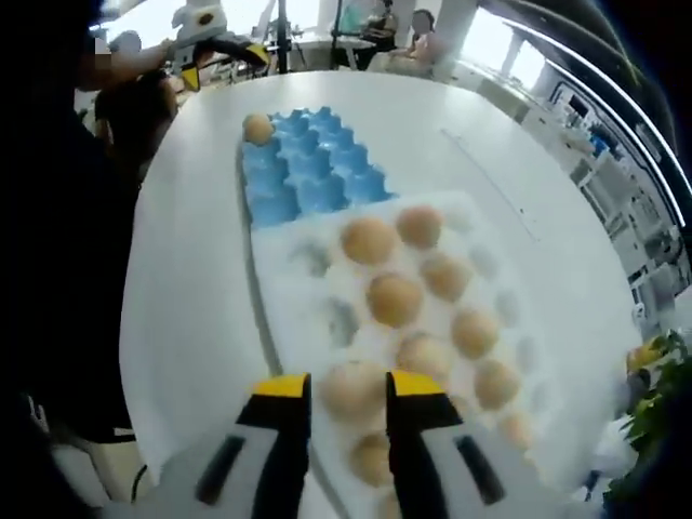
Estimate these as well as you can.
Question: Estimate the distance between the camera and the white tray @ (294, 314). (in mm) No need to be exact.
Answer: 153mm.

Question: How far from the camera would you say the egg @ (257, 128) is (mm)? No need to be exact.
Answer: 226mm.

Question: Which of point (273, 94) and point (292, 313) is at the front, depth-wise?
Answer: Point (292, 313).

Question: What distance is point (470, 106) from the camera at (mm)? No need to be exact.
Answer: 535mm.

